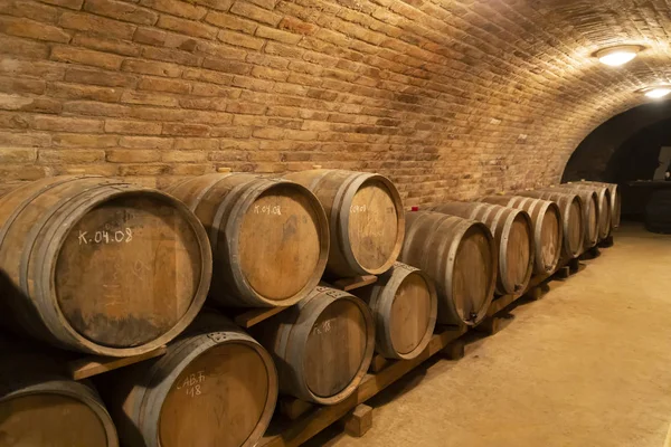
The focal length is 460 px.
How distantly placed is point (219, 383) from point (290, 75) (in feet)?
7.08

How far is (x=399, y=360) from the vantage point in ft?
11.0

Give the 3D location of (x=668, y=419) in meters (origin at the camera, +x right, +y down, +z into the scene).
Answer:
(2.18, 1.29, 3.00)

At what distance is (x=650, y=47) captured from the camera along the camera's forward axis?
18.0ft

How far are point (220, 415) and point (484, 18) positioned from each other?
3.57 metres

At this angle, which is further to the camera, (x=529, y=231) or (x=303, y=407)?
(x=529, y=231)

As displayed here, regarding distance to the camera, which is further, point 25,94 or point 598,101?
point 598,101

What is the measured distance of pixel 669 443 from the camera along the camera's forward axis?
5.34 ft

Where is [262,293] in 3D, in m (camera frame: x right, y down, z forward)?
(-0.37, 0.36, 2.34)

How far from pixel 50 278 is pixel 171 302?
490 millimetres

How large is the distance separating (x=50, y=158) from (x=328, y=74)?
2.00 m

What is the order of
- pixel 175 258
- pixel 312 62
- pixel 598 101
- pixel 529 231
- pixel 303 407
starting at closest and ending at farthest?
pixel 175 258 → pixel 303 407 → pixel 312 62 → pixel 529 231 → pixel 598 101

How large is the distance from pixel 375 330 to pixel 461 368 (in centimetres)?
117

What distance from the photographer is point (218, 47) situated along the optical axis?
8.96 feet

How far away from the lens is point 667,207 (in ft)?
31.3

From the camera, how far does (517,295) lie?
4.76 m

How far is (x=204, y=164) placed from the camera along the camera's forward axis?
312cm

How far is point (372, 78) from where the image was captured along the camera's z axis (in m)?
3.90

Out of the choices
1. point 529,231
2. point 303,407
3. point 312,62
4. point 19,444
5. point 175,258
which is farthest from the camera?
point 529,231

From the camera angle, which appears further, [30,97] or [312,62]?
[312,62]

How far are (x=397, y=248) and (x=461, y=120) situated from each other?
9.63 ft

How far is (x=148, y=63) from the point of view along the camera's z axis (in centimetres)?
252

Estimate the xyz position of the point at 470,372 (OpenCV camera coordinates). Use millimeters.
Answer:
(1086, 1203, 3689)
